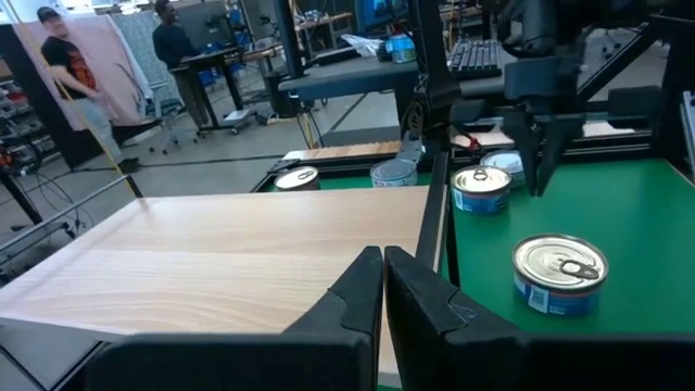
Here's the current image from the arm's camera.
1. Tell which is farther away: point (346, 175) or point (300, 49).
point (300, 49)
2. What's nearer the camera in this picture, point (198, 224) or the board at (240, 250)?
board at (240, 250)
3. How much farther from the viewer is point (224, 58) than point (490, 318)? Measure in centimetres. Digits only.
379.8
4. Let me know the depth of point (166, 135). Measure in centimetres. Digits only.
458.4
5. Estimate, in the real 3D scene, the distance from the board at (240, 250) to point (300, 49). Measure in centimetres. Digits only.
89.6
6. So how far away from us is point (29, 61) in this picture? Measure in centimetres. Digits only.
344.7
